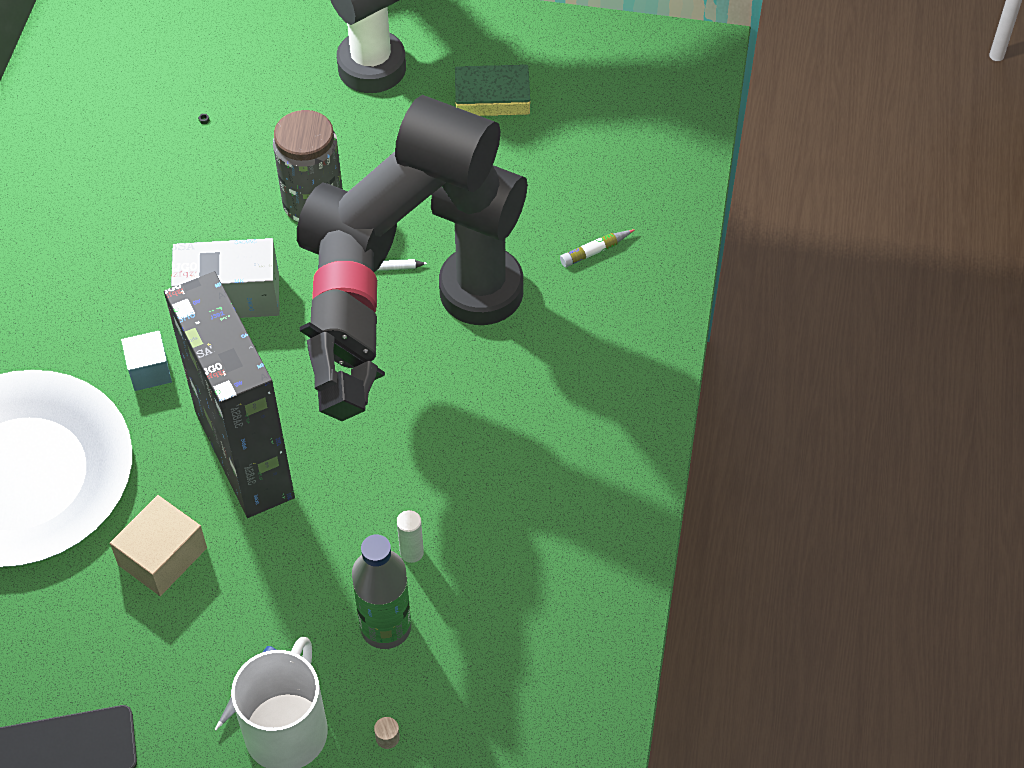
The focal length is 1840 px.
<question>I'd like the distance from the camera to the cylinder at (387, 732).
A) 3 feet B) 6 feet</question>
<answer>B</answer>
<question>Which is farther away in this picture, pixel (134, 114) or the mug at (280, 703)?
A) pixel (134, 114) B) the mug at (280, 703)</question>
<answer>A</answer>
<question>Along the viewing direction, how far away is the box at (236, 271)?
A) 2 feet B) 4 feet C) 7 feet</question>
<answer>C</answer>
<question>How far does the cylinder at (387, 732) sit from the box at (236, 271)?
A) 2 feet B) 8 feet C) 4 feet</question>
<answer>A</answer>
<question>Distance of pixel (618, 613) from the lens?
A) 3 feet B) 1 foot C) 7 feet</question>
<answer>C</answer>
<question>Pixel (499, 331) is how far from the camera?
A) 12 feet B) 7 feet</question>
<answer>B</answer>
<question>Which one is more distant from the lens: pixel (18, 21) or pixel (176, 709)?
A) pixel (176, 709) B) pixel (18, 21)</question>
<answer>B</answer>
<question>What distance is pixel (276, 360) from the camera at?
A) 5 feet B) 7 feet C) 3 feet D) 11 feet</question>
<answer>B</answer>
